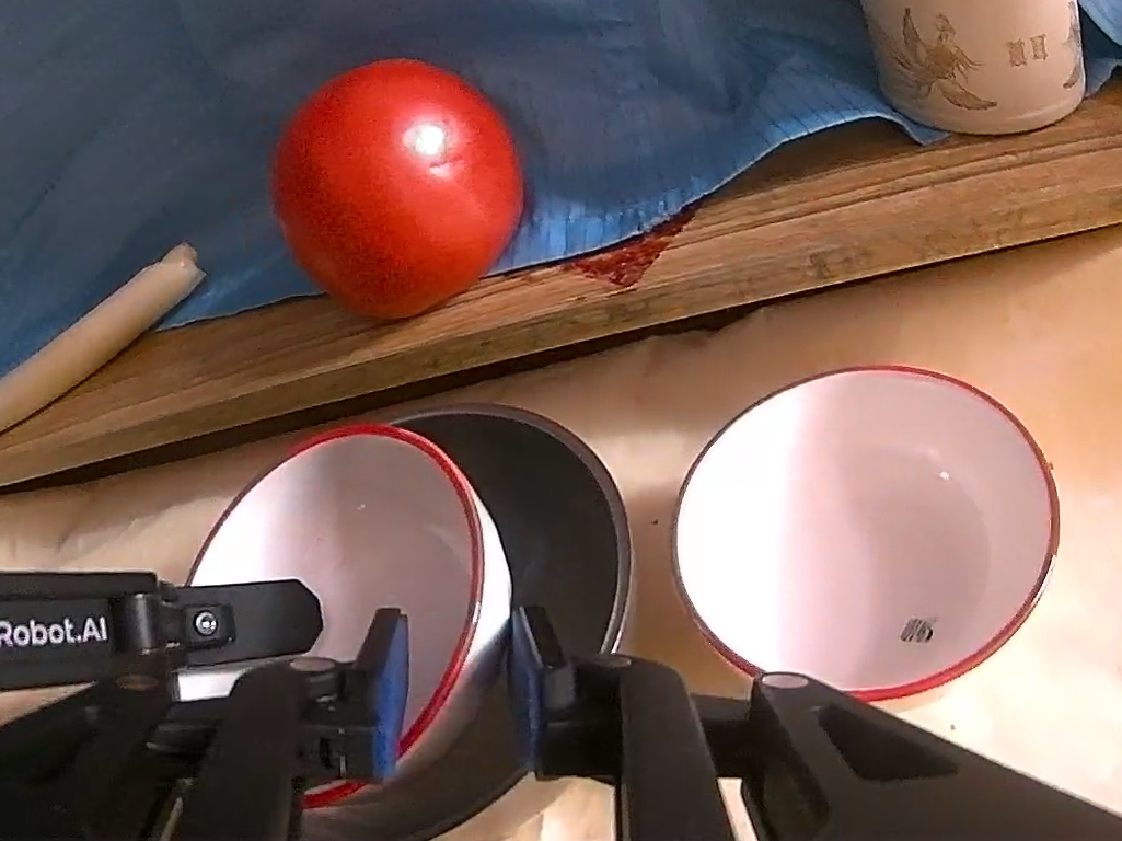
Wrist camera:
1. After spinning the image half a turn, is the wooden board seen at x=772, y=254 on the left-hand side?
yes
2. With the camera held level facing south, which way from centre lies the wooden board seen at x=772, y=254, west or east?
west
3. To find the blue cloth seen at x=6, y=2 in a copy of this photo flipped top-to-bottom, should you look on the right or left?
left
